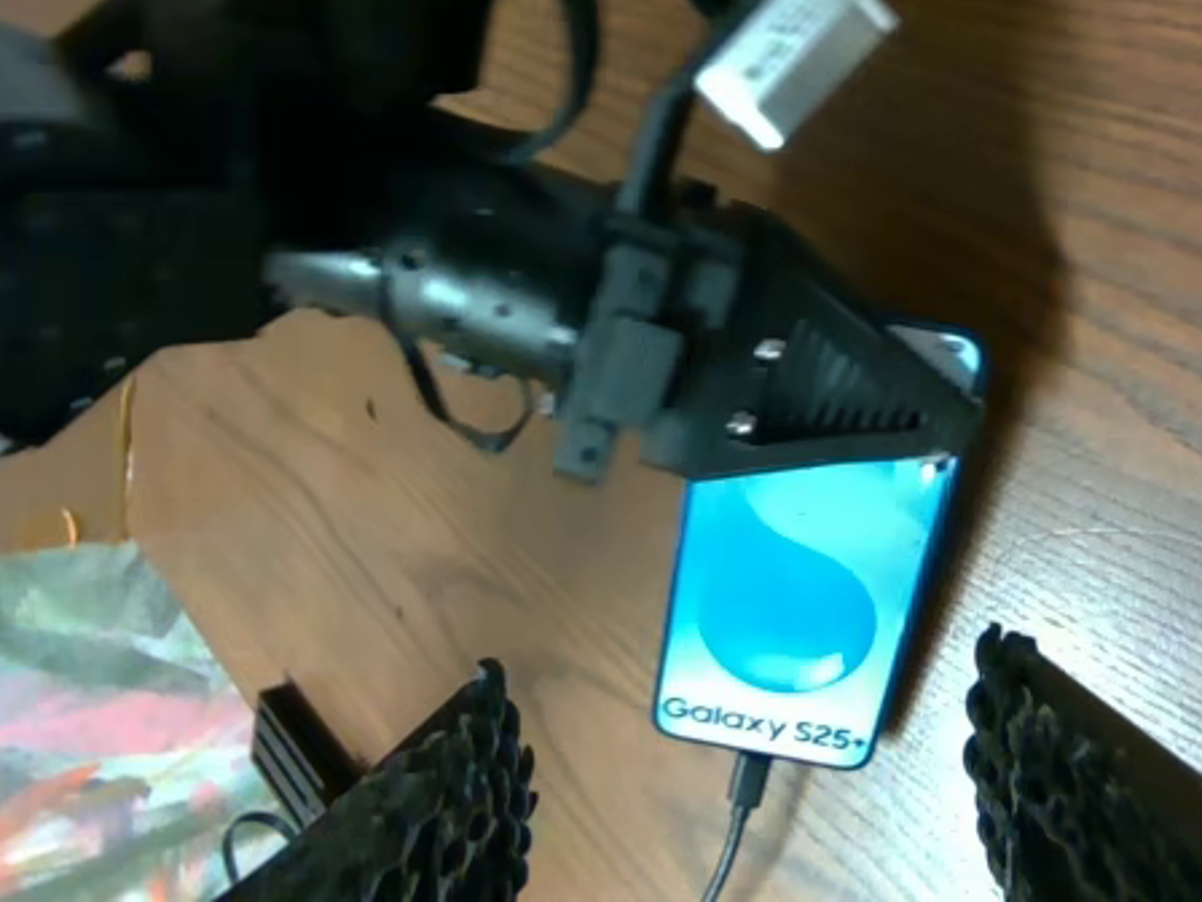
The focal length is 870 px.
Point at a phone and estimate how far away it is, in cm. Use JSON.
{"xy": [811, 540], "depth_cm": 26.5}
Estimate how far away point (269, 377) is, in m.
0.605
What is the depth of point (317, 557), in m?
0.576
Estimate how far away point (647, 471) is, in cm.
36.7
